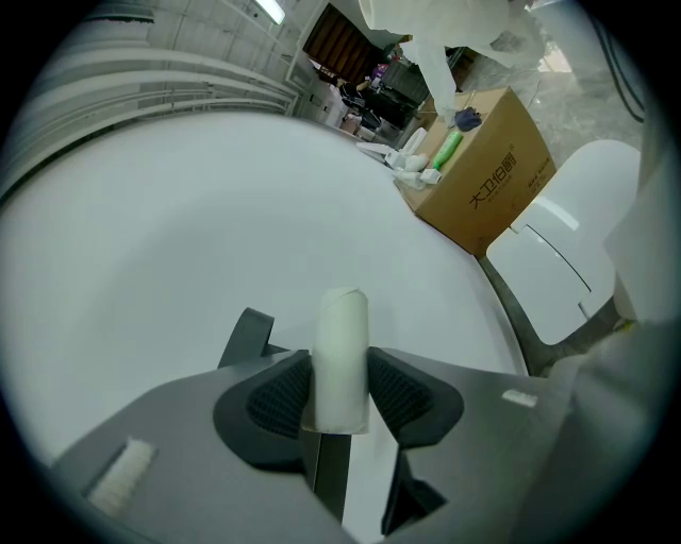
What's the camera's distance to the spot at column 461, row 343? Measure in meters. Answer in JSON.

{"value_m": 0.311}

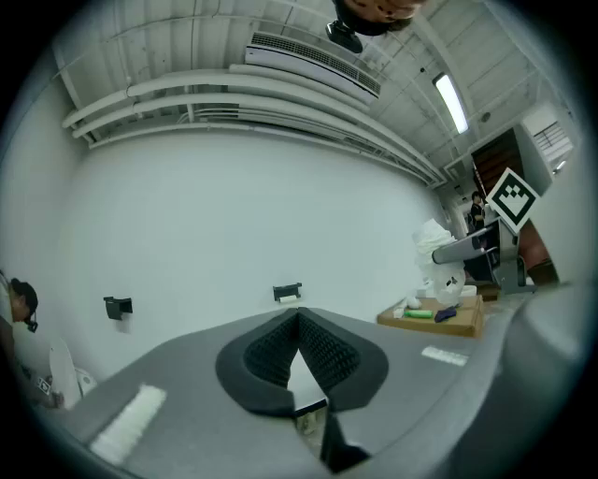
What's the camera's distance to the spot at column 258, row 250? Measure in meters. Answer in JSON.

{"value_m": 0.909}

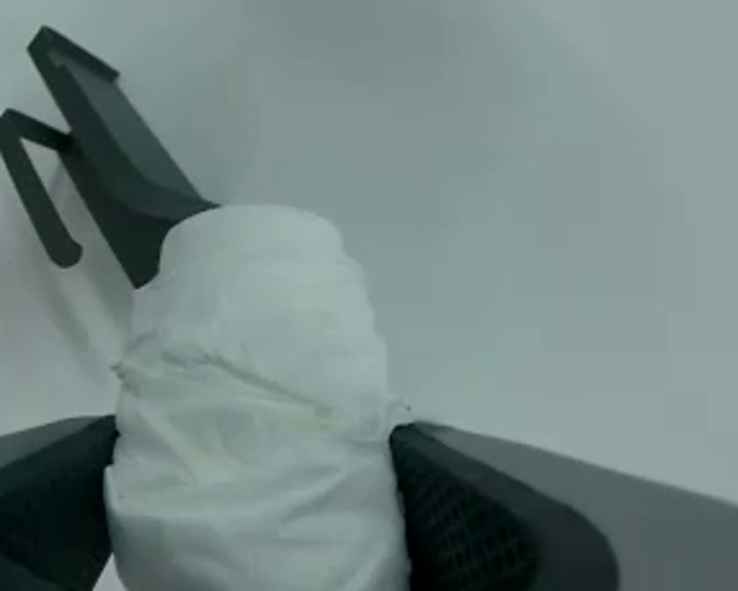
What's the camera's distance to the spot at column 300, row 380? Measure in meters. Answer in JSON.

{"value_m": 0.080}

